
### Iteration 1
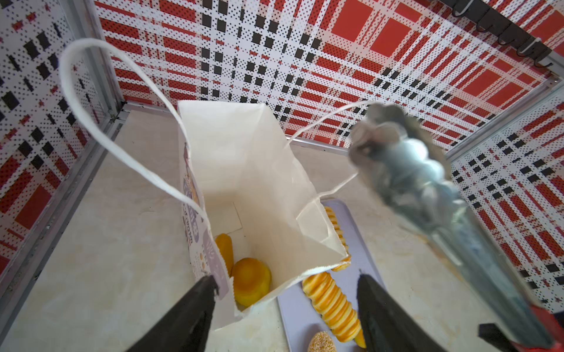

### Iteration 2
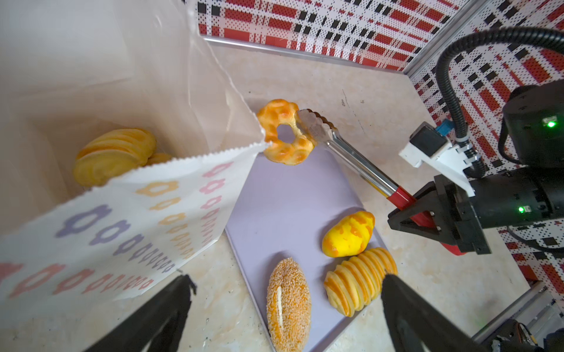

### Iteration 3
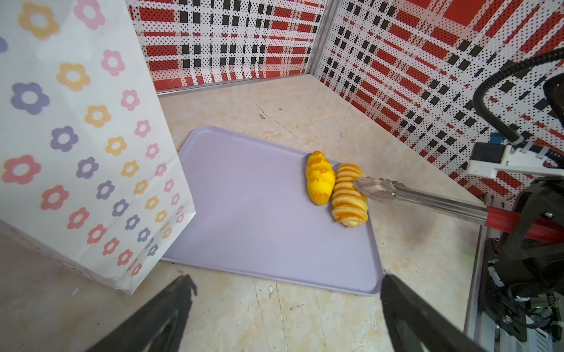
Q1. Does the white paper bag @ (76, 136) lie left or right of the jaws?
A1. Left.


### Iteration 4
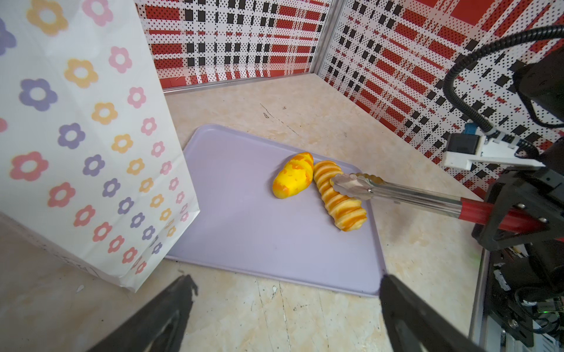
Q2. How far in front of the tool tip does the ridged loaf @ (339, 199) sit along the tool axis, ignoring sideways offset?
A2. ~234 mm.

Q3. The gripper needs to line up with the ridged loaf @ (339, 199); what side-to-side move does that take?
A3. Right 98 mm.

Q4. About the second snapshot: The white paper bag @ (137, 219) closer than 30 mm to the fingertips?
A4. No.

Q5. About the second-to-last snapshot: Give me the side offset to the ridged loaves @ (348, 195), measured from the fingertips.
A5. Right 122 mm.

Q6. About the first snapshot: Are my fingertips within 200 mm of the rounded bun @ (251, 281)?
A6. No.

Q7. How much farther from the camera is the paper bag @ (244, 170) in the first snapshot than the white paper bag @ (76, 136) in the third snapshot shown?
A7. 257 mm.

